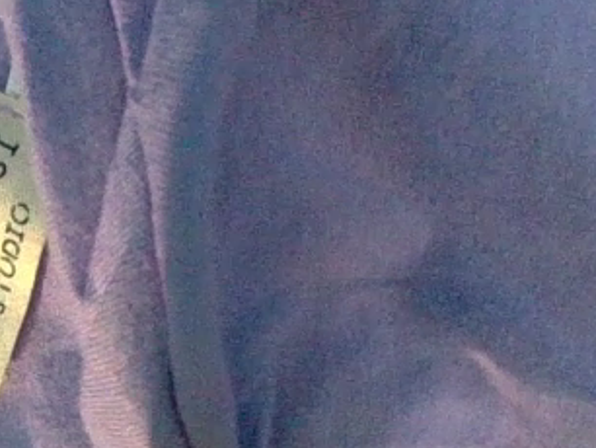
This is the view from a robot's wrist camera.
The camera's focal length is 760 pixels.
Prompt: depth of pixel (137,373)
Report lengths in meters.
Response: Estimated at 0.092 meters.

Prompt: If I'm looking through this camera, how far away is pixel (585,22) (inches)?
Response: About 3.8 inches from the camera.

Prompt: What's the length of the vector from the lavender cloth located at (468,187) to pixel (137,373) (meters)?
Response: Estimated: 0.047 meters.

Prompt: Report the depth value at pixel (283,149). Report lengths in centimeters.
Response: Approximately 9.7 centimeters.

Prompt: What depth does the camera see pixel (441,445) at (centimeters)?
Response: Estimated at 10.1 centimeters.

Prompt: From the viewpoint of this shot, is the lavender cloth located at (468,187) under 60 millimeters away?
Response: nope

